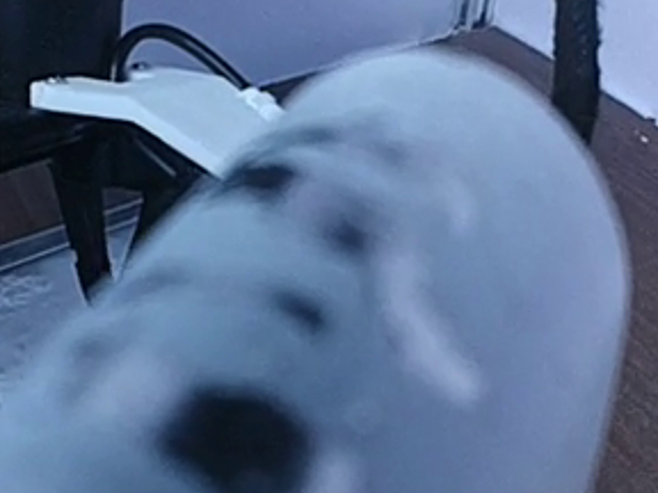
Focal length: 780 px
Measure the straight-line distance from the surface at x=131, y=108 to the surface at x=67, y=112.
Approx. 17 millimetres
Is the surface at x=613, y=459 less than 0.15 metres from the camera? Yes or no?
No
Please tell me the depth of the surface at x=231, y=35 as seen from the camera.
Approx. 611 millimetres
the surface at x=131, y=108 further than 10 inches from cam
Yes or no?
No
